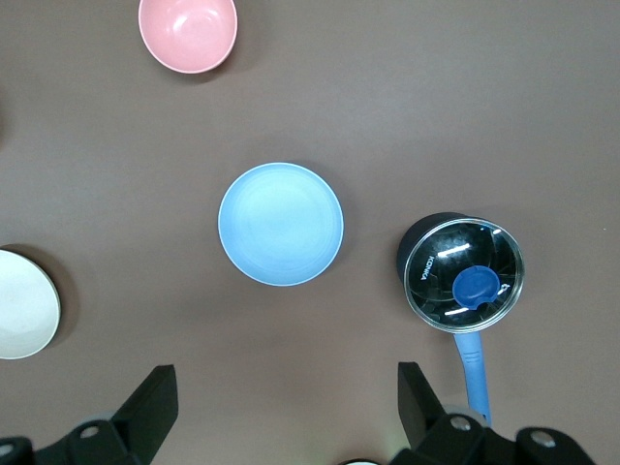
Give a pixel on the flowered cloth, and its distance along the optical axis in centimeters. Not in this picture
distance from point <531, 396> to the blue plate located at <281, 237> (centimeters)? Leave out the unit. 52.5
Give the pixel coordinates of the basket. No basket in this image
